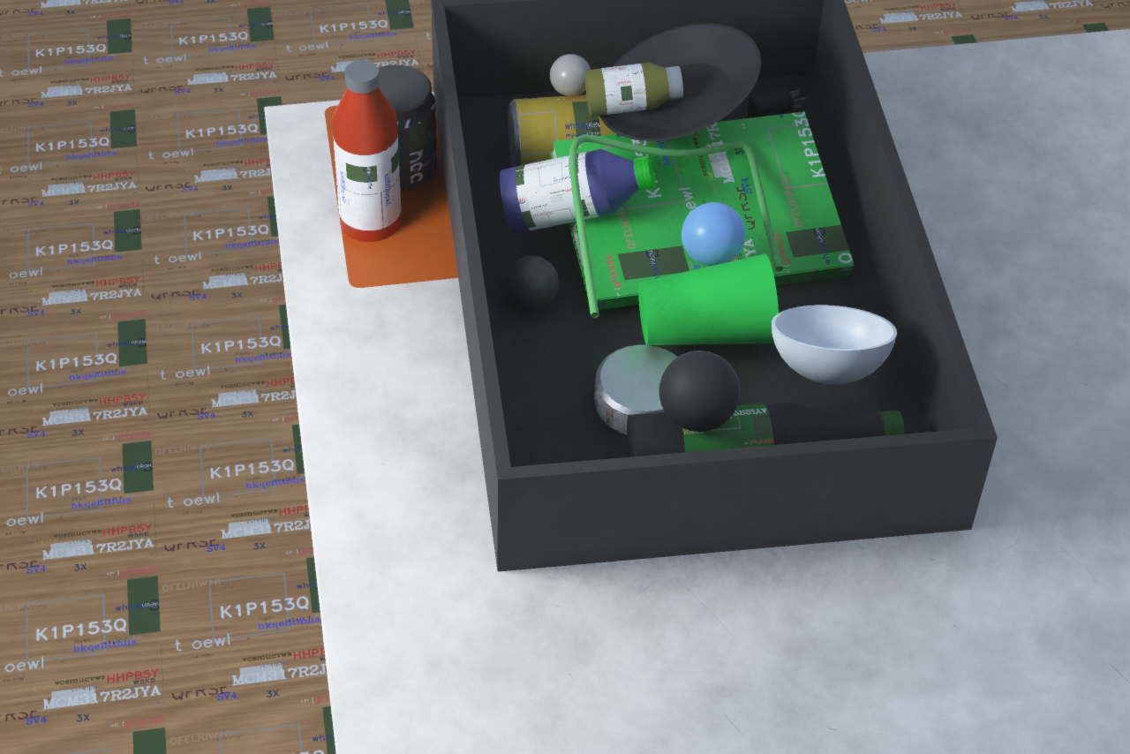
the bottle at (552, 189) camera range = 1.85 m
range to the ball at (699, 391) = 1.67 m
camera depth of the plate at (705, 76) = 1.96 m
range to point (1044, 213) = 2.00 m
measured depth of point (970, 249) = 1.96 m
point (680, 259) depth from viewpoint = 1.89 m
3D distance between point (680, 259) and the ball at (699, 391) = 0.25 m
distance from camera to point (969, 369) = 1.69 m
